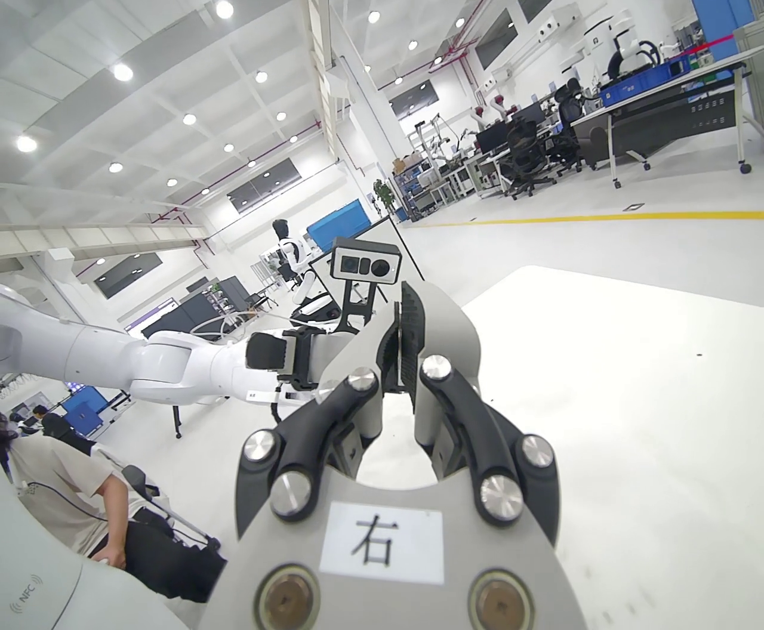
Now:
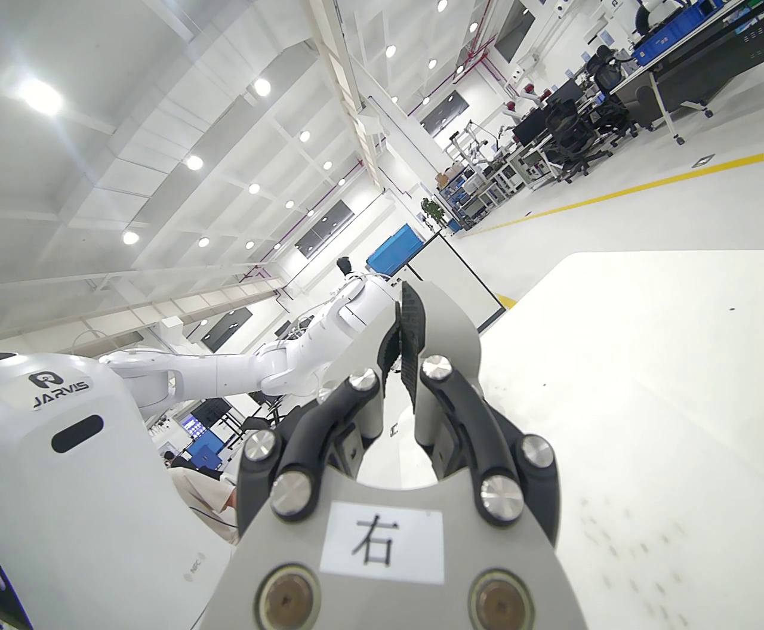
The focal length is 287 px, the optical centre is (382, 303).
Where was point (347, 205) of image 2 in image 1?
[295, 166]
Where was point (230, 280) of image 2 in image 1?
[140, 218]
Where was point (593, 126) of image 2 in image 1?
[546, 152]
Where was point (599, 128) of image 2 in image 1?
[550, 156]
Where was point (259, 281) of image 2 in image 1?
[176, 226]
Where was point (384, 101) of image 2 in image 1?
[357, 67]
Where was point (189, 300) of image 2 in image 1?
[86, 233]
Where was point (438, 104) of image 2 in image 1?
[409, 88]
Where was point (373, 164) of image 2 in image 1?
[331, 130]
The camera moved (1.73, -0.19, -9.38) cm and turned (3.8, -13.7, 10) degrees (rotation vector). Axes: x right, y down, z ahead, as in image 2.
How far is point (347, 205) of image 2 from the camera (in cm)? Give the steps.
Same point in image 1: (295, 166)
Lens distortion: small
With the camera's turn undone = (295, 166) rotated by (-3.8, 13.7, -10) degrees = (348, 205)
Disparity in x = 348 - 347 = 1 px, too small to triangulate
Estimated depth ≈ 681.5 cm
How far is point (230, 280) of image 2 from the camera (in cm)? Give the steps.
Same point in image 1: (140, 218)
Lens distortion: too large to triangulate
Estimated depth ≈ 683.6 cm
